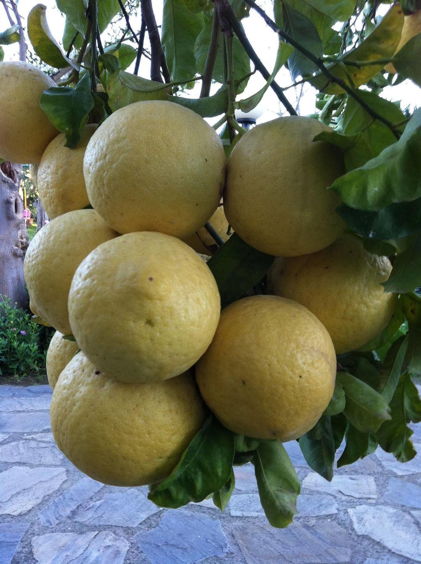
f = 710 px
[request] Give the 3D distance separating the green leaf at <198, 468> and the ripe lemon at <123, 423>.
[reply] I get 2.0 inches.
